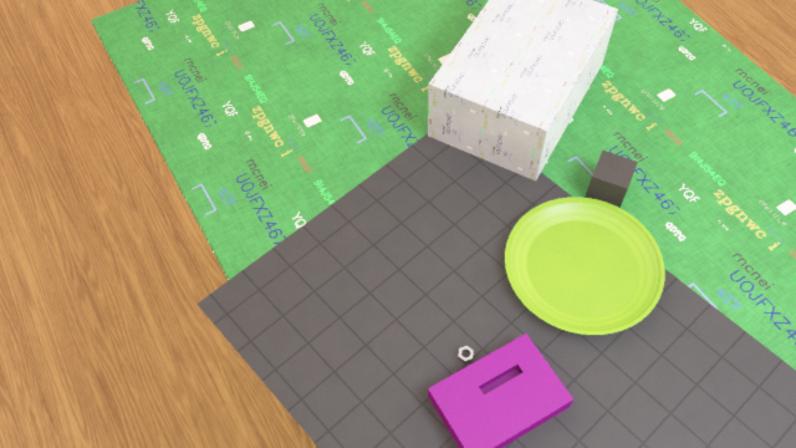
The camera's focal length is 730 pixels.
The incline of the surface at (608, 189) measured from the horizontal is 89°.
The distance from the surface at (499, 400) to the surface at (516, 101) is 36.0 centimeters.
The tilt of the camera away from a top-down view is 32°.
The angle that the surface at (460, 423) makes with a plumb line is 89°.
